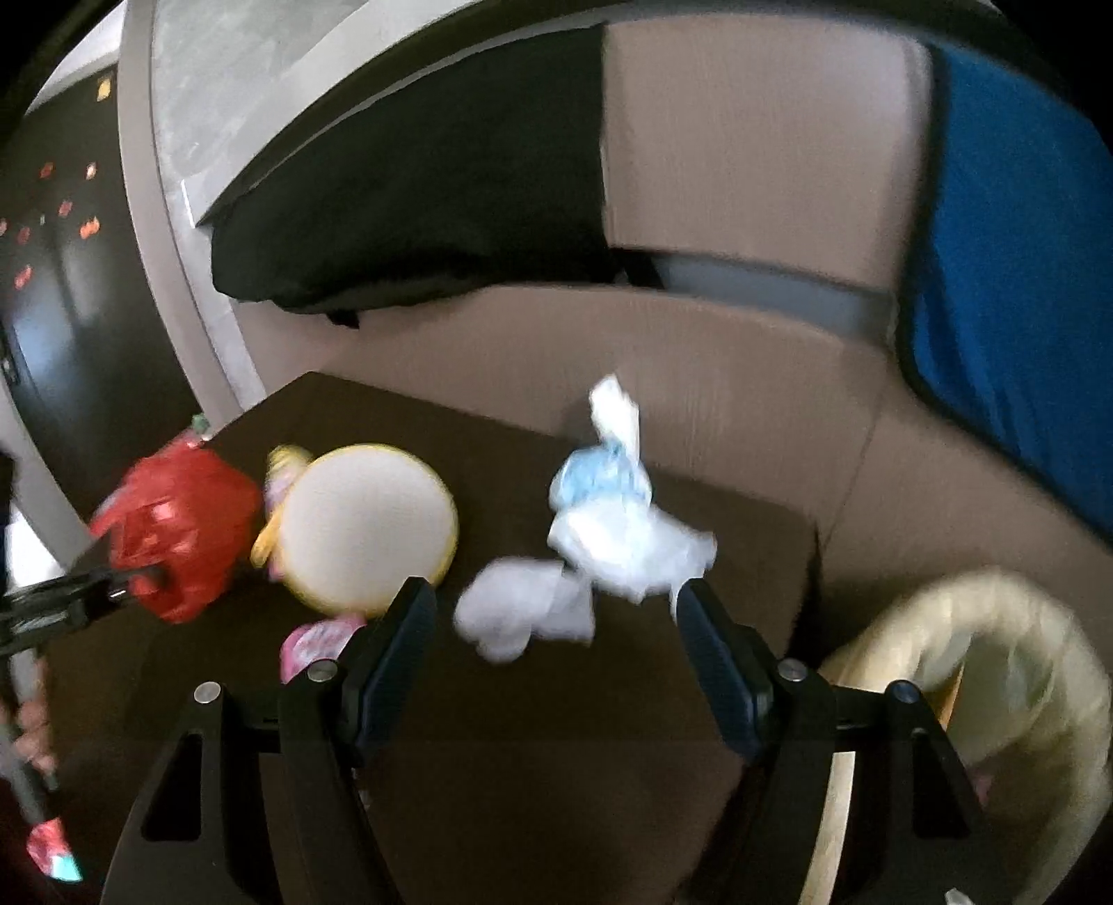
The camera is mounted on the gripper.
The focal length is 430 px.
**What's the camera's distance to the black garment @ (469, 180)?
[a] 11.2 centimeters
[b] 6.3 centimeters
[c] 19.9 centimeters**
[c]

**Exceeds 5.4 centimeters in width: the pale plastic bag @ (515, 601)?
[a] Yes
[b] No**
[b]

